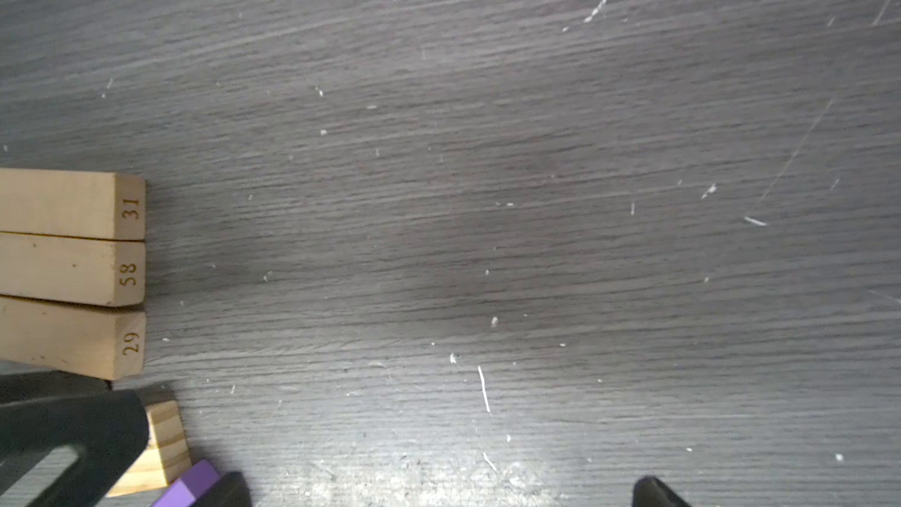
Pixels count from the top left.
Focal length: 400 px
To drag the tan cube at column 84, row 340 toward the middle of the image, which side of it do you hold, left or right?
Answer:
right
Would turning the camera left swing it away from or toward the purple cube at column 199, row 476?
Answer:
toward
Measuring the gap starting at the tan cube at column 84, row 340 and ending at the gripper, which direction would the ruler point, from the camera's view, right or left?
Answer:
right
